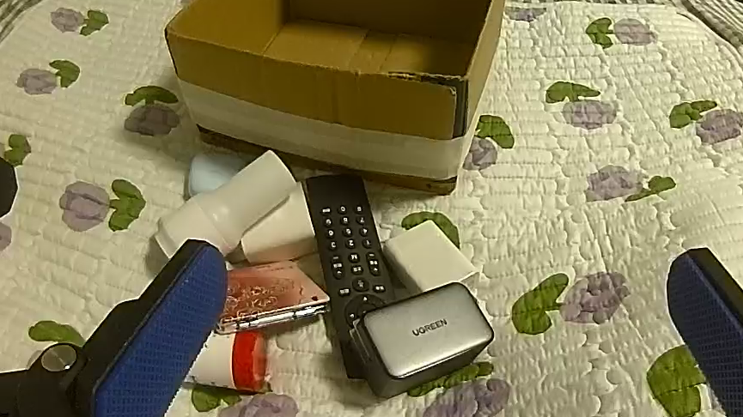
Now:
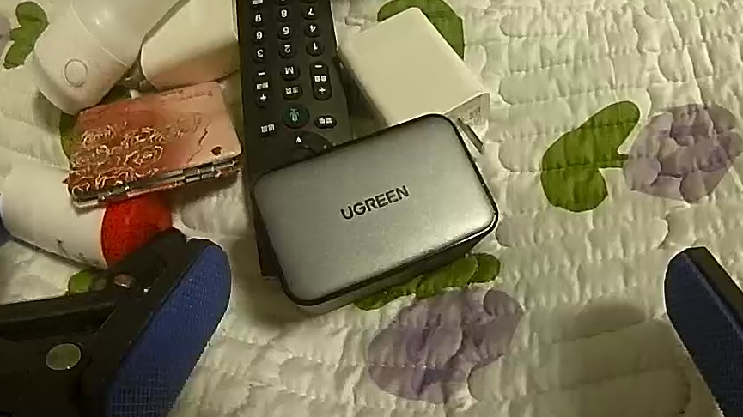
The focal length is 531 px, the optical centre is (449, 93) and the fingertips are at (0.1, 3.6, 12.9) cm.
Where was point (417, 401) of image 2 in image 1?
out of view
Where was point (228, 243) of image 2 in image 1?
[318, 359]
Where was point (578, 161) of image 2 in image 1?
[533, 308]
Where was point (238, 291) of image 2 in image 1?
[332, 388]
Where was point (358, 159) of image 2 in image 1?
[417, 305]
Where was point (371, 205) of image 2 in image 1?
[428, 328]
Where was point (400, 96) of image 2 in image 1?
[427, 273]
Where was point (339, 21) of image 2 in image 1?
[378, 226]
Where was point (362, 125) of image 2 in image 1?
[399, 291]
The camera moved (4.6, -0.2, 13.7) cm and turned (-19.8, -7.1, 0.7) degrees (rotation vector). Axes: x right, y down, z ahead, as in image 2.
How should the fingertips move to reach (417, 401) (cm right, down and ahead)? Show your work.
In image 1: out of view, so can't triangulate
Depth ≈ 13.3 cm
Right of the camera ≈ -0.9 cm
Down from the camera ≈ 8.8 cm
Offset = (right, down, depth) - fingertips = (-0.9, 8.8, 13.3) - (0.1, 3.6, 12.9) = (-1.0, 5.2, 0.4) cm
Between the fingers? no
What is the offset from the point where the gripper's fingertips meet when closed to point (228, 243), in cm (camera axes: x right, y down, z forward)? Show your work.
In image 1: (318, 359)
Lens distortion: large, but it has little effect on this depth
Corrected for the turn = (318, 359) rotated by (19.8, 7.1, -0.7) degrees = (398, 154)
Shift in x = 398 - 228 = 170 px
Pixels from centre = 398 - 449 = -51 px
Depth = (focal length * move right - pixels from centre * move ahead) / shift = (531 * 4.6 - (-51) * 13.7) / 170 = (2442.6 - (-698.7)) / 170 = 3141.3 / 170 = 18.5 cm
Right of the camera ≈ -8.5 cm
Down from the camera ≈ 5.7 cm
Offset = (right, down, depth) - fingertips = (-8.5, 5.7, 18.5) - (0.1, 3.6, 12.9) = (-8.6, 2.1, 5.6) cm
Between the fingers? no
